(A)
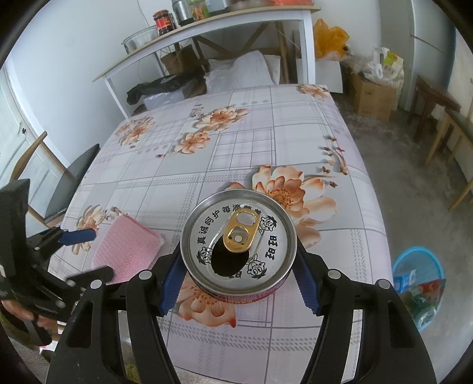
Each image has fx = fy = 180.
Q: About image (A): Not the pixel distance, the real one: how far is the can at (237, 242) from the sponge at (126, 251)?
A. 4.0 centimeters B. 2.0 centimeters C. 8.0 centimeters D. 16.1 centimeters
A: D.
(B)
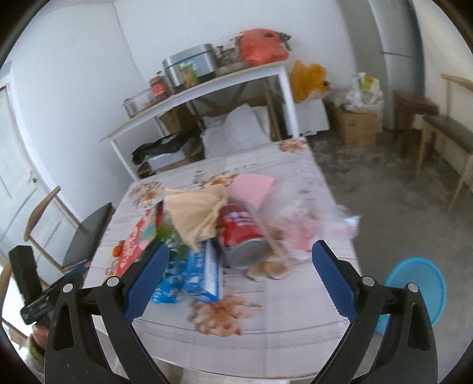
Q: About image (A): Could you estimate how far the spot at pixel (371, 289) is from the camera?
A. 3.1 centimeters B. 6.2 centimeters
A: B.
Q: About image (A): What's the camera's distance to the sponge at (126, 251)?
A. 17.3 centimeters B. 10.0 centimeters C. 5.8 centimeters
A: A.
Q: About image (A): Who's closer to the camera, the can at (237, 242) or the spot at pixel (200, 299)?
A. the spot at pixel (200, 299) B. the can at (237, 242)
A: B.
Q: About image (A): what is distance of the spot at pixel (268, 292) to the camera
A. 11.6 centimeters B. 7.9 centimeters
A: B.
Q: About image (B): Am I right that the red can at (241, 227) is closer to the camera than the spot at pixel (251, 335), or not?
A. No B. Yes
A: A.
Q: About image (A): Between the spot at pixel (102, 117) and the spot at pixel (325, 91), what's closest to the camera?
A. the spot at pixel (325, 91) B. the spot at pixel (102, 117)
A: A.
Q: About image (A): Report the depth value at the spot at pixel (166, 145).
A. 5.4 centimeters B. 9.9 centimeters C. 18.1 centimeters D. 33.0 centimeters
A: D.
